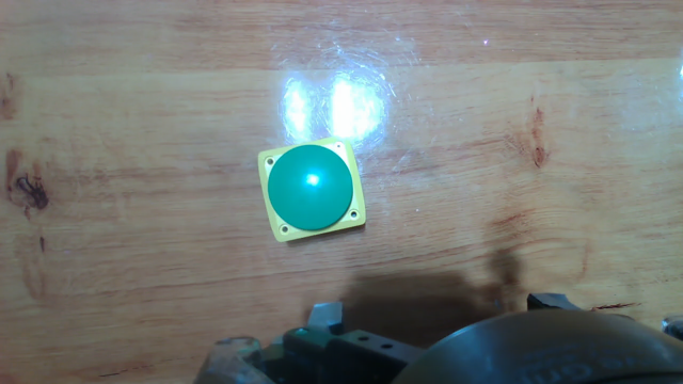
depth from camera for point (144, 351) 0.435 meters
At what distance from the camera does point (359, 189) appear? 0.359 meters
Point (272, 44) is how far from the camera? 0.428 meters
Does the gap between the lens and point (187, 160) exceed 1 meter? no
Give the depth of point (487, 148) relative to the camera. 0.430 meters
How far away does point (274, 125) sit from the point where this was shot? 0.430 meters
